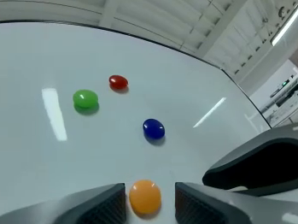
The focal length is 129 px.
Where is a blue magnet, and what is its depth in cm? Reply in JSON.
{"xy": [152, 129], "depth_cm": 14.5}
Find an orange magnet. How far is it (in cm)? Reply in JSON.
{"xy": [145, 198], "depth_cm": 11.0}
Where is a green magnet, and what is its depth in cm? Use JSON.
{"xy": [85, 100], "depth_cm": 13.3}
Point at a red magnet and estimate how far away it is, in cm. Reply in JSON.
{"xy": [118, 82], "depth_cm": 17.5}
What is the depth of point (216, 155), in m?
0.180
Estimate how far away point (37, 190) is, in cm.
7.5
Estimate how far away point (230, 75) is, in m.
2.661
